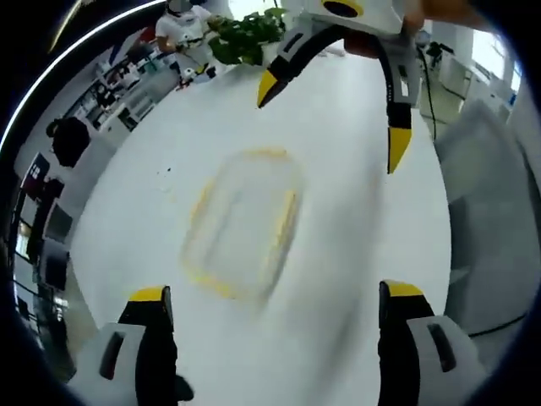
How much distance separates the camera from point (278, 248)? Reply in plain English.

Looks like 24.0 cm.

How much distance separates the camera from point (311, 255)? Reply in plain English.

Looks like 22.6 cm.

How much distance separates the camera from point (201, 209)? Reply in plain English.

Looks like 30.0 cm.

How much distance separates the camera from point (261, 304)? Reply in plain English.

Looks like 20.7 cm.

How much distance separates the camera from point (239, 119)? Reply in plain English.

Looks like 41.1 cm.

How much distance separates the camera from point (418, 223)? Reply in plain English.

Looks like 20.6 cm.

How far does point (237, 305) lie from the point of view of this shot? Reply in plain English.

21.1 cm or so.

What is the distance between point (311, 255) and point (418, 223), measured point to point? Reply in plain English.

About 17.5 cm apart.

